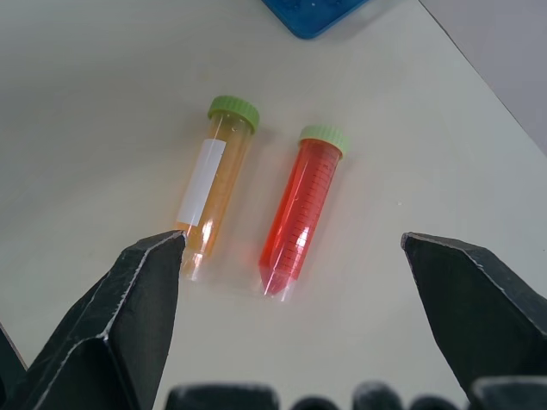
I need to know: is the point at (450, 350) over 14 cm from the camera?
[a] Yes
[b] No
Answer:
[b] No
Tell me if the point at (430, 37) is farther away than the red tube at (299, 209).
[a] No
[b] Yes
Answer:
[b] Yes
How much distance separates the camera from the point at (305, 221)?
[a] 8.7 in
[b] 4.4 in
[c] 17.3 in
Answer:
[a] 8.7 in
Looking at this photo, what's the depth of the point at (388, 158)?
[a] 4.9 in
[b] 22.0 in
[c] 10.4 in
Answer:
[c] 10.4 in
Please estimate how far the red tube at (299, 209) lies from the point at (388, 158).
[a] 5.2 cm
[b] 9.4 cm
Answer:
[b] 9.4 cm
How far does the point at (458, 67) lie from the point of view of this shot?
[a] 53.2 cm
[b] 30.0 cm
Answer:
[b] 30.0 cm
